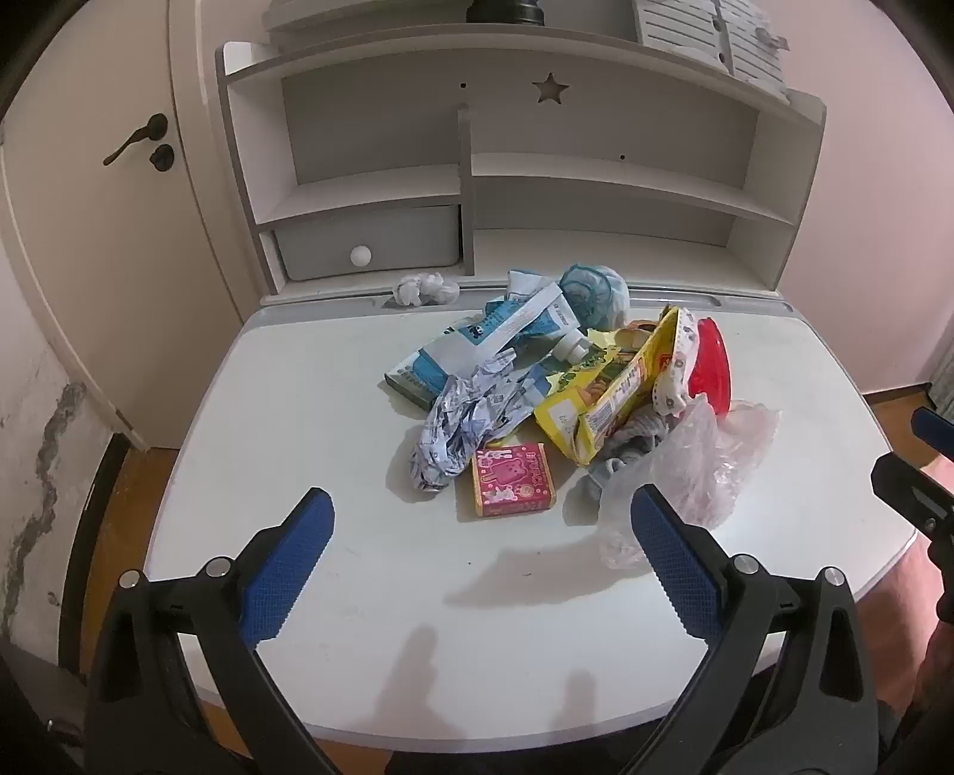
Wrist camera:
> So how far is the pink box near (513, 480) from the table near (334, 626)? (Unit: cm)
15.0 cm.
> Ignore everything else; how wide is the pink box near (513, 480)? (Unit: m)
0.051 m.
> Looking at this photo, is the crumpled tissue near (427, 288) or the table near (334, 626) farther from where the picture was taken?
The crumpled tissue.
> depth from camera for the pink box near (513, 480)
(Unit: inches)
9.0 in.
